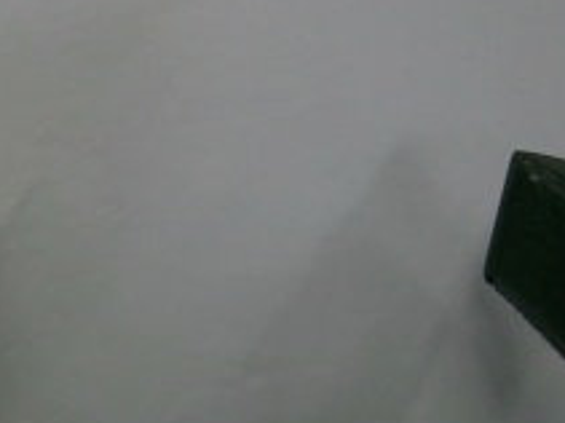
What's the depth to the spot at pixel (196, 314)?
104mm
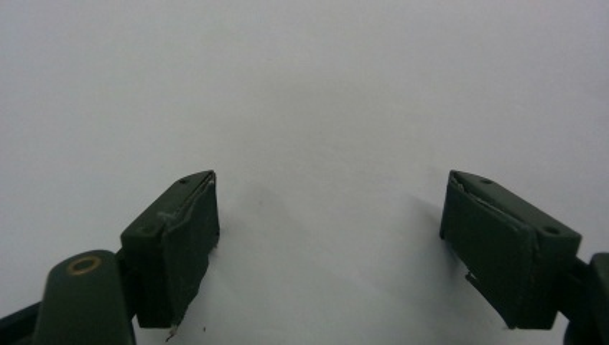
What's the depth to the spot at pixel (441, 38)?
154mm
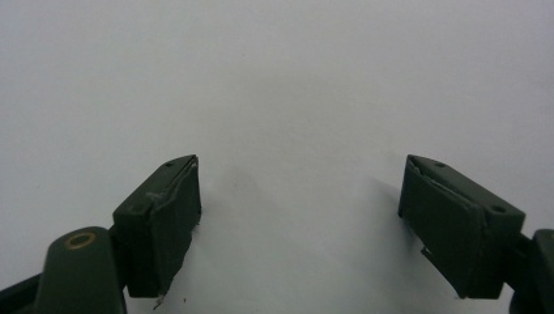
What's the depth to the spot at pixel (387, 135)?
123mm
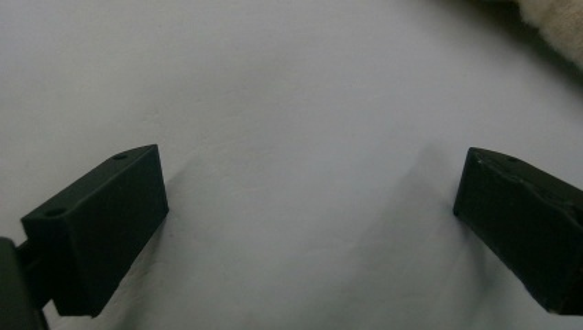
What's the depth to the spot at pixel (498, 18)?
136mm
